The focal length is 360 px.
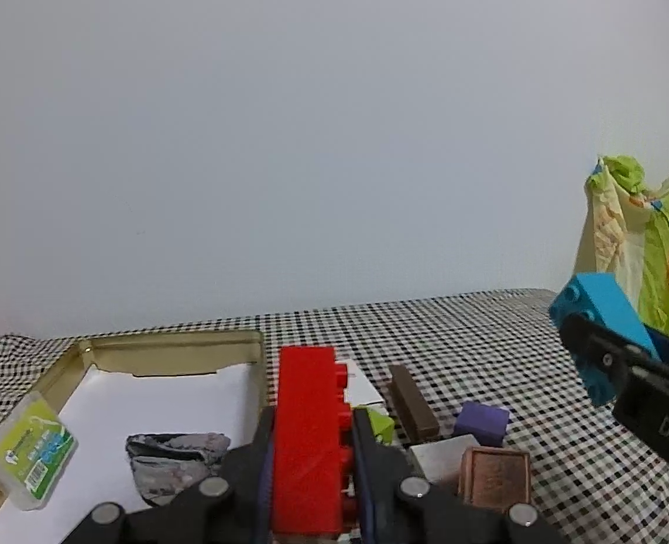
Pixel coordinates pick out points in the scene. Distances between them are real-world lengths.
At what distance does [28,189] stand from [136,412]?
0.388 m

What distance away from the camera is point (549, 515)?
15.4cm

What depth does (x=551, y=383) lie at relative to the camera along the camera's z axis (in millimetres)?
307

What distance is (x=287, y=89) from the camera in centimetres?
44.4

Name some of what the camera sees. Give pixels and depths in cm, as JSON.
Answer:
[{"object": "long red brick", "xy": [307, 444], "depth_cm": 9.2}, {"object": "gold tin", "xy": [172, 352], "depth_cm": 31.2}, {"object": "brown bar", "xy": [412, 400], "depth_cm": 25.4}, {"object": "small green box", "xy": [29, 450], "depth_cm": 14.3}]

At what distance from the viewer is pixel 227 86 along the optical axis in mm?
423

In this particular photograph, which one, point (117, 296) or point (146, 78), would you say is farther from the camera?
point (117, 296)

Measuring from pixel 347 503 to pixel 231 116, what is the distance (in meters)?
0.468

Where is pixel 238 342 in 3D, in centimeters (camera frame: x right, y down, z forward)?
(-8.9, 6.4, 31.9)

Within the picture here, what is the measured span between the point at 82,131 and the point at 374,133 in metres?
0.411

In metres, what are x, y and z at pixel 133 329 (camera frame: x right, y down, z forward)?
(-0.297, 0.077, 0.468)

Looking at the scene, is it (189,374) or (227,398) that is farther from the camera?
(189,374)

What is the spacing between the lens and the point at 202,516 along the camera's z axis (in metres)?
0.058

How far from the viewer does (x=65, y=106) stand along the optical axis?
1.180ft

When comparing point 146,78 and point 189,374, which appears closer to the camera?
point 189,374

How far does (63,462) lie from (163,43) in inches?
19.50

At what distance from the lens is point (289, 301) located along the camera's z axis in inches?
20.59

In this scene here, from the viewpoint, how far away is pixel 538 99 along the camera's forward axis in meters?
0.546
